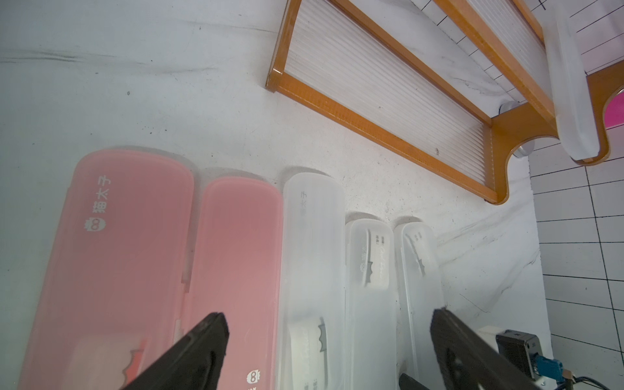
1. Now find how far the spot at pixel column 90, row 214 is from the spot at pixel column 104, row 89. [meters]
0.098 m.
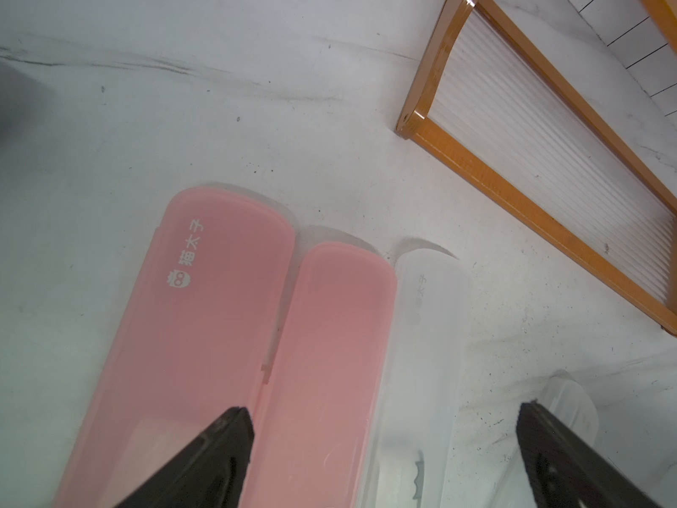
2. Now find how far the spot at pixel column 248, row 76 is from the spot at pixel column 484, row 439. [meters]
0.343 m.
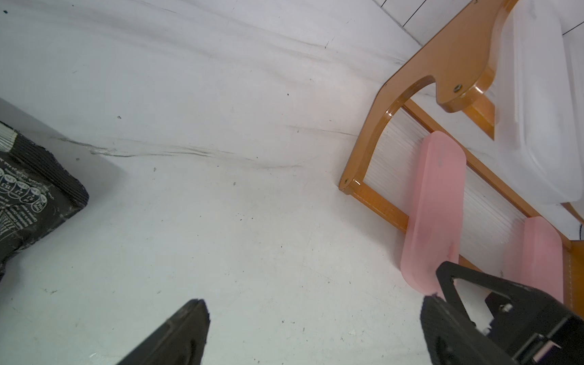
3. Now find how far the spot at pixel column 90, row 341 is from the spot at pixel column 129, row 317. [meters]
0.025 m.
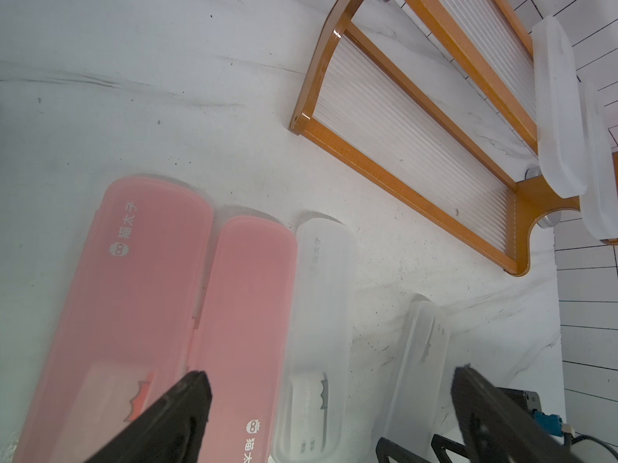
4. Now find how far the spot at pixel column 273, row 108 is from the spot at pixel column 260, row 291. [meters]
0.184 m.
